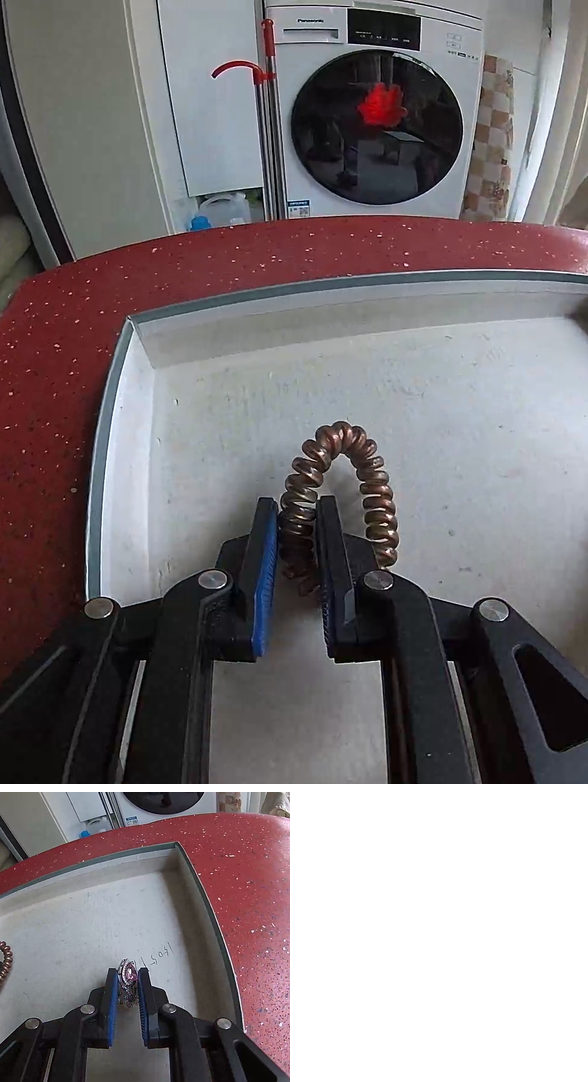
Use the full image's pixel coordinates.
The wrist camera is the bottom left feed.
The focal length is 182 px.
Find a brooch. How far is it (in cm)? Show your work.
Position in the image: (129, 975)
Opposite edges: (127, 958), (128, 1007)
Size in the image = √((128 - 127)² + (1007 - 958)²) = 49 px
Real size ≈ 3.5 cm
Depth = focal length × real size / size in the image = 182 × 3.5 / 49 = 13.0 cm
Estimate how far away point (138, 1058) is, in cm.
10.3
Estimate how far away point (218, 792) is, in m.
0.770
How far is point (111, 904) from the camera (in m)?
0.183
